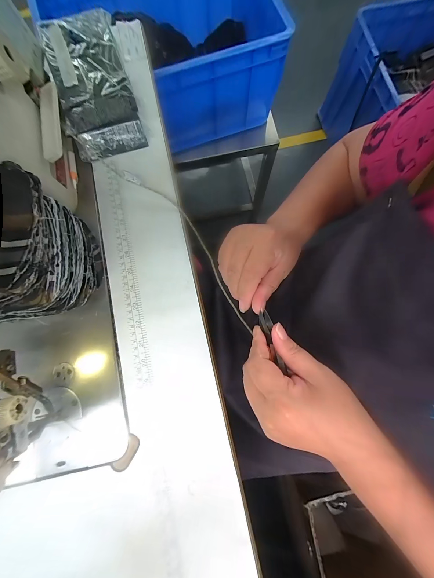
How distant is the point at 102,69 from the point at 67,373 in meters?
0.405

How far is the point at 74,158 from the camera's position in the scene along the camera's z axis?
342mm

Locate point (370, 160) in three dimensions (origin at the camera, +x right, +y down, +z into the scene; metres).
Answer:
(0.186, -0.156, 0.266)

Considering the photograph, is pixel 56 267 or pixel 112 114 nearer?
pixel 56 267

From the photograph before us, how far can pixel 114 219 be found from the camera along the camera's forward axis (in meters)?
0.326

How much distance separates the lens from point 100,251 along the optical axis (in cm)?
31.4

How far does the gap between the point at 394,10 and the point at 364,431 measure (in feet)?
4.430

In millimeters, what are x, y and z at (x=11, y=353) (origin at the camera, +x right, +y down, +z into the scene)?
(-241, 76, 257)

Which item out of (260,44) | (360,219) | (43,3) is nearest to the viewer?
(360,219)

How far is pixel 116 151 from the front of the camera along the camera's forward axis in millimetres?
339

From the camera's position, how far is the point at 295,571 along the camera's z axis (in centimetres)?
65.9

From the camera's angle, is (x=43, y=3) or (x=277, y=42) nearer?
(x=277, y=42)

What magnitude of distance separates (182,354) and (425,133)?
0.342 m

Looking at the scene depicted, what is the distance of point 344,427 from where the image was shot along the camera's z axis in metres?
0.170

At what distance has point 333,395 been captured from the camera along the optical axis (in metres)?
0.183

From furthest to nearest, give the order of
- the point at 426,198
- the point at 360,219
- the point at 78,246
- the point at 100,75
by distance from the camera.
the point at 100,75 → the point at 78,246 → the point at 360,219 → the point at 426,198

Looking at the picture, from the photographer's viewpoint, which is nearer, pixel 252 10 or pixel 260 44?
pixel 260 44

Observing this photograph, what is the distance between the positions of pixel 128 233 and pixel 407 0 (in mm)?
1296

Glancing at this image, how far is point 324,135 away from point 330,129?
0.140 ft

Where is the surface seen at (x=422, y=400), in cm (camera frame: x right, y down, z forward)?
(16.3, 8.9, 17.5)

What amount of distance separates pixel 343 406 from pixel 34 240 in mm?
305

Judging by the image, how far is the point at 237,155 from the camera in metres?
0.640

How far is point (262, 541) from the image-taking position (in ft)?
2.349
